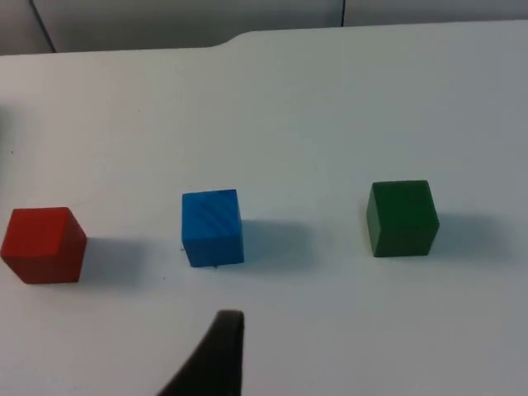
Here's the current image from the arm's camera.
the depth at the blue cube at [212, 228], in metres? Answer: roughly 0.424m
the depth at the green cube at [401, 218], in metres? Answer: roughly 0.423m
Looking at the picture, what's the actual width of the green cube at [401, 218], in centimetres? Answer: roughly 6.5cm
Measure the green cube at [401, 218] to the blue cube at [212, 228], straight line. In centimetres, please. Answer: roughly 15.9cm
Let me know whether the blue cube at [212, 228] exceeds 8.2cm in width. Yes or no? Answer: no
